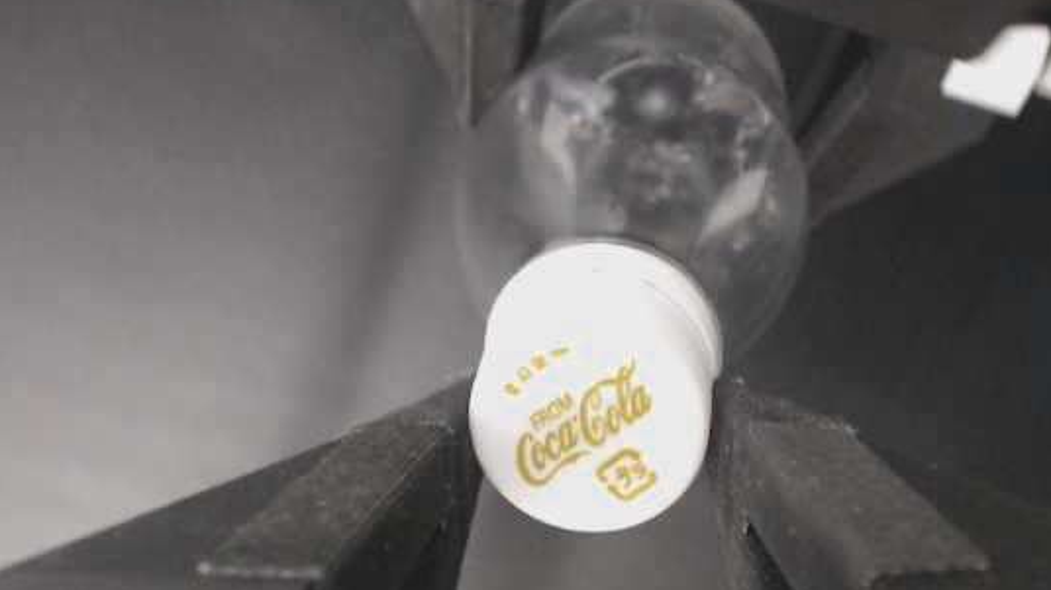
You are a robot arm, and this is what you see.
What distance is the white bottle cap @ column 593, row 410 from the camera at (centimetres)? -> Around 14.0 centimetres.
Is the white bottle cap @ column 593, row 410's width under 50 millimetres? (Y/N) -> Y.
